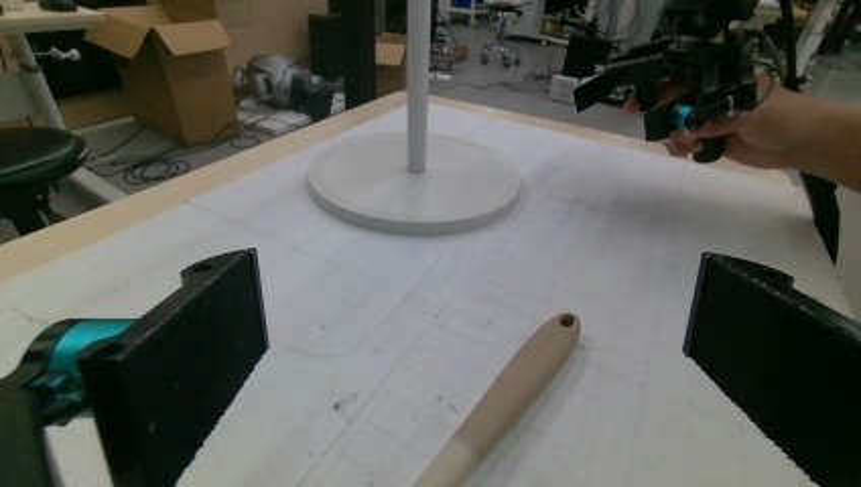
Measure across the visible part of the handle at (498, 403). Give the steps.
Physical size ≈ 2.0 cm
Opposite edges: (485, 392), (518, 419)
Size in the image = √((518 − 485)² + (419 − 392)²) = 43 px
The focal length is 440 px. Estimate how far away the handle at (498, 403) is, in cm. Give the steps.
Distance = focal length × physical size ÷ size in the image = 440 × 2.0 ÷ 43 = 20.5 cm
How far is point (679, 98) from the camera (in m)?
0.327
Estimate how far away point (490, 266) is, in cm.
33.2
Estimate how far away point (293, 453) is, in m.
0.202
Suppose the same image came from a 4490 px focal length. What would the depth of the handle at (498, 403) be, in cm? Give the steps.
Distance = focal length × physical size ÷ size in the image = 4490 × 2.0 ÷ 43 = 208.8 cm
